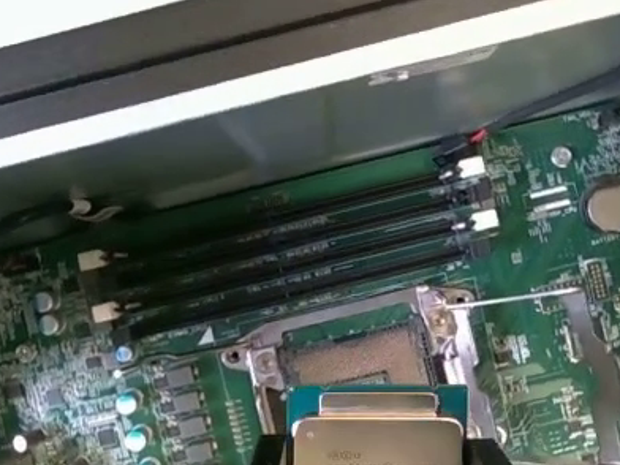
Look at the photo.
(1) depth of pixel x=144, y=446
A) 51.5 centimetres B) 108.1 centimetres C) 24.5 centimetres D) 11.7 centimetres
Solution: C
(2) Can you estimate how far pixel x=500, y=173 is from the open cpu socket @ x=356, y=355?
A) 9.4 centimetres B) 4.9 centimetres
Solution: A
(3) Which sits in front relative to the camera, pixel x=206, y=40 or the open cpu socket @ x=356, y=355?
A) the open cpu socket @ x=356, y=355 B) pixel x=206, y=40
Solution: B
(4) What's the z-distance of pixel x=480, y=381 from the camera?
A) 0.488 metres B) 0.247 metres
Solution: B
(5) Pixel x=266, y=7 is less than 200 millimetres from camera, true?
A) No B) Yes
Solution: B
